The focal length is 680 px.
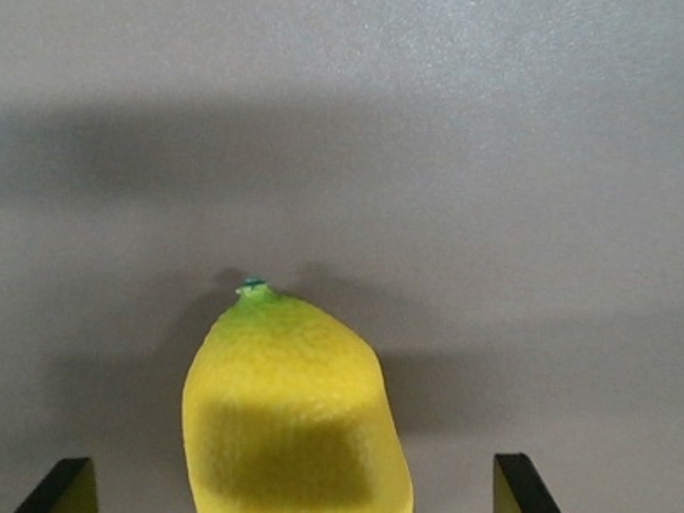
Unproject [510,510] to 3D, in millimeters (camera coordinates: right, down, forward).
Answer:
(33, 50, 135)

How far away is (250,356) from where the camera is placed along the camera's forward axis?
0.176 meters

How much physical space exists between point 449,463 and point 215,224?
11.1cm

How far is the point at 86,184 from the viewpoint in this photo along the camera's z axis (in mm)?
201

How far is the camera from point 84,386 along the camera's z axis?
0.718ft

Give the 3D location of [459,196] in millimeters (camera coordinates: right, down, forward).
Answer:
(36, -18, 205)

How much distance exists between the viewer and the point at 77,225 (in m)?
0.205

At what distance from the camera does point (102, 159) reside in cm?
20.0

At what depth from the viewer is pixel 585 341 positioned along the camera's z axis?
218 mm

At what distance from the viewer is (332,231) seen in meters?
0.207

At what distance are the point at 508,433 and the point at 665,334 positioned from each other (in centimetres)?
6.0

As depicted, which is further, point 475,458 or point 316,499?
point 475,458

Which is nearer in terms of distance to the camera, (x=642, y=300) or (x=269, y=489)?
(x=269, y=489)

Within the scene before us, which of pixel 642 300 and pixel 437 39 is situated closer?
pixel 437 39

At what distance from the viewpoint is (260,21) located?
0.190m

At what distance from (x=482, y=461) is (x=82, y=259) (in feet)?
0.475

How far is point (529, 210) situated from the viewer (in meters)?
0.206

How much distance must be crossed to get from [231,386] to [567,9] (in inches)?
5.54

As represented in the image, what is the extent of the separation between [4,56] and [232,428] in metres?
0.124

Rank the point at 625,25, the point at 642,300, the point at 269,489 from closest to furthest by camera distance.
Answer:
the point at 269,489 < the point at 625,25 < the point at 642,300

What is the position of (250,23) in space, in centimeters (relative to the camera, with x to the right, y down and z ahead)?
(-2.6, -6.7, 19.0)

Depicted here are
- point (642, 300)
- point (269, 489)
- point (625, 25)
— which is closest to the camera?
point (269, 489)
